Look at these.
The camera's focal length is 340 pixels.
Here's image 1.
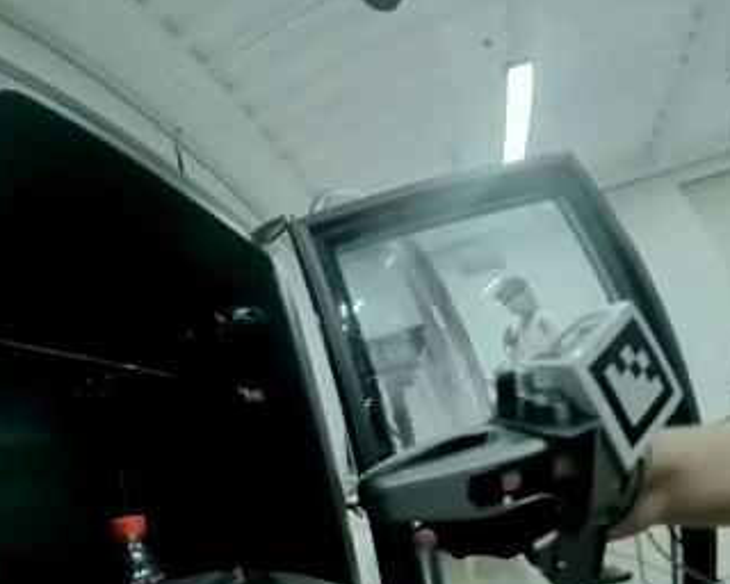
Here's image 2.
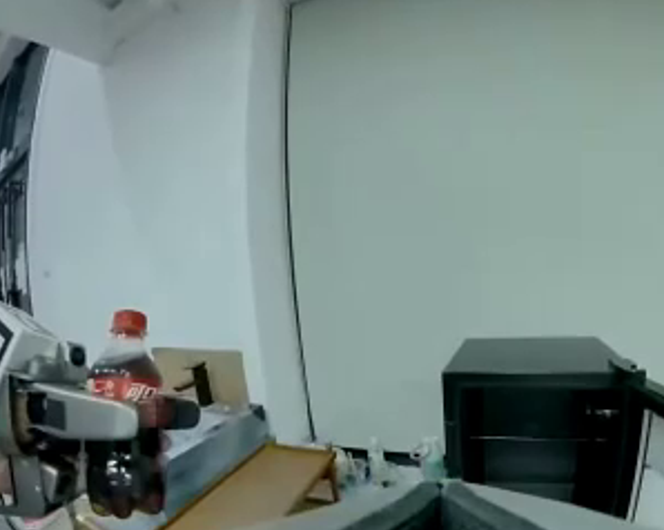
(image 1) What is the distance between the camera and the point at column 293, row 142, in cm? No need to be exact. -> 303 centimetres
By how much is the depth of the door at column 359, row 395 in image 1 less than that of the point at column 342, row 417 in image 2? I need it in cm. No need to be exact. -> 104 centimetres
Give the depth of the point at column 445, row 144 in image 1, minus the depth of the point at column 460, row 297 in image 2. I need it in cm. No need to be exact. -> 230 centimetres
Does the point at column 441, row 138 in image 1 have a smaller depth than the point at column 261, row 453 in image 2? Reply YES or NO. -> NO
